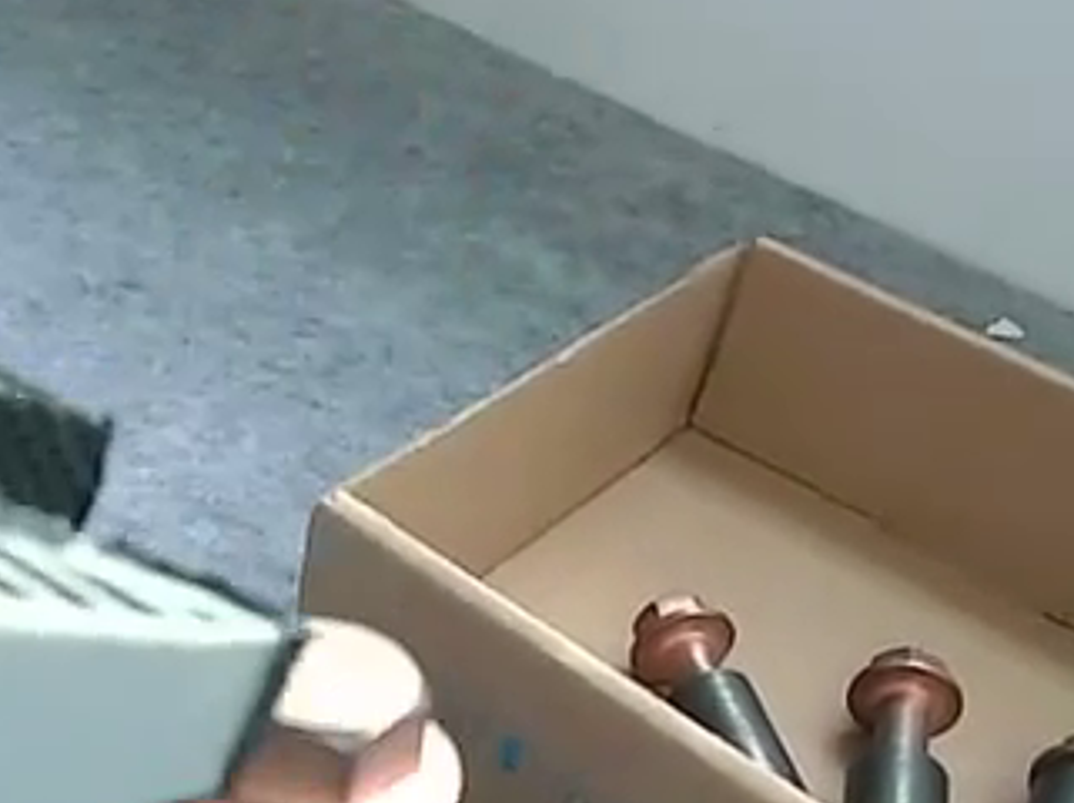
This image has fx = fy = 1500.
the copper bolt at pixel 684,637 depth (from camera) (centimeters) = 28
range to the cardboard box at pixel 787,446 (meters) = 0.35
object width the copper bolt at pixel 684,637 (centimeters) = 2
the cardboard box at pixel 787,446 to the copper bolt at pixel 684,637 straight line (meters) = 0.09
